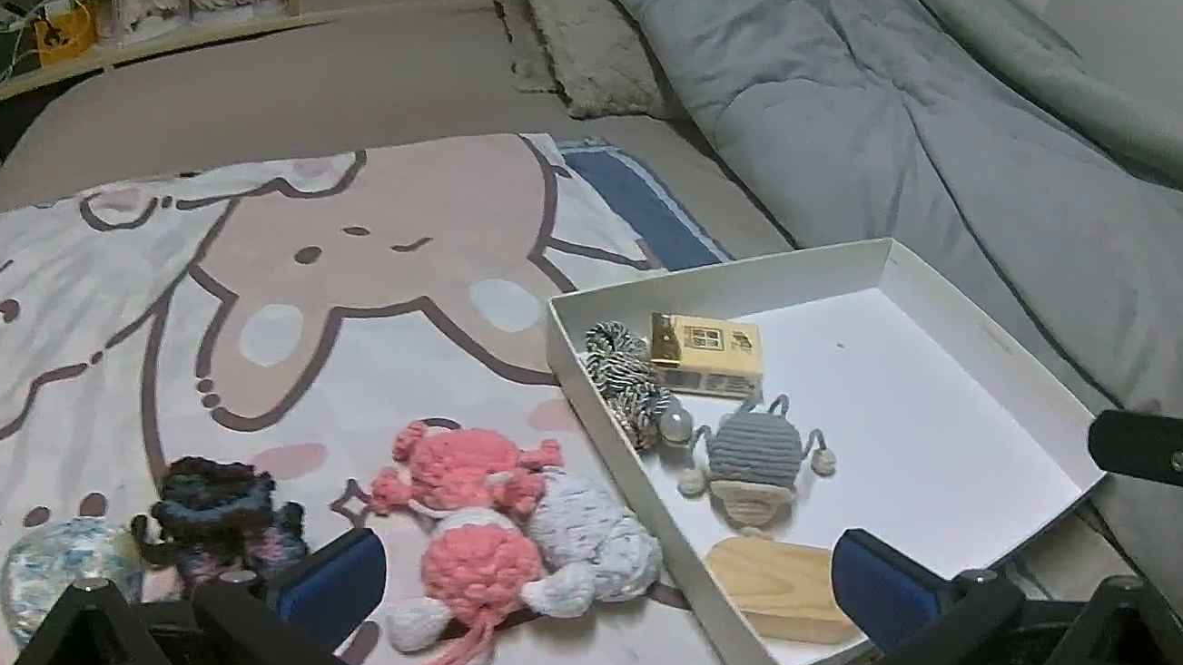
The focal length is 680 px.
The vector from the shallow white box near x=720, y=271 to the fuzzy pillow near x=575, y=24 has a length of 52.9 centimetres.
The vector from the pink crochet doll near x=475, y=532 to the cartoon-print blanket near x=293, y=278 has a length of 29.2 centimetres.
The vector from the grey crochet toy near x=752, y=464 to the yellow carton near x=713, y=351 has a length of 10.7 centimetres.
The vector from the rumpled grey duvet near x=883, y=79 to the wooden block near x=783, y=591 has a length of 60.2 centimetres.
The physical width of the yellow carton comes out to 7.3 centimetres.
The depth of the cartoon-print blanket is 47.0 centimetres.
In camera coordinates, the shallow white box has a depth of 46.9 centimetres.
